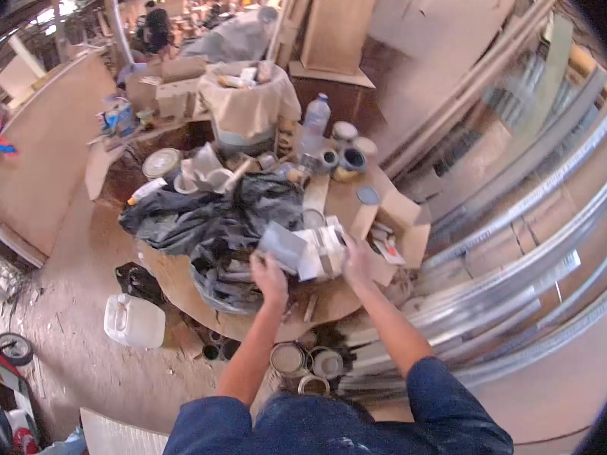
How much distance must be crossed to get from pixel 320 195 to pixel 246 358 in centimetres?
70.1

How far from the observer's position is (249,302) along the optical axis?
1.955 ft

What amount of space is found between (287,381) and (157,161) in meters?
1.248

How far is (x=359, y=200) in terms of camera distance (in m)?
0.951

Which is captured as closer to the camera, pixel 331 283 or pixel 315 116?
pixel 331 283

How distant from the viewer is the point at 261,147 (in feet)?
2.862

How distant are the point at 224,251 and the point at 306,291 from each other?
28.8 centimetres

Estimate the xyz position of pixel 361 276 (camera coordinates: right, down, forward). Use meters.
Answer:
(0.135, 0.113, 0.525)

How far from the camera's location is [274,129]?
0.808 m

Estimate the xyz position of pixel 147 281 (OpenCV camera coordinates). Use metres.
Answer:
(-0.938, 0.324, 1.152)

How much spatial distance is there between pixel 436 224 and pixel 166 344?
5.712 ft

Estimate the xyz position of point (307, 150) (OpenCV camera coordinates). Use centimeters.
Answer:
(1.6, -30.5, 89.2)

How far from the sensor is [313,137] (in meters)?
0.906

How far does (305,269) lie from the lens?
650 millimetres

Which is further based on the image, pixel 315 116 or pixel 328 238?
pixel 315 116

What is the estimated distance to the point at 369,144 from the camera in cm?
94.8

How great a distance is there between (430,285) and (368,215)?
50.1 cm

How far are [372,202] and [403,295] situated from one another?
466 millimetres

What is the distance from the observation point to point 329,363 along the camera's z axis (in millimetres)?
1100

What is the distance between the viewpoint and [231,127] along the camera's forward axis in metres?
0.724
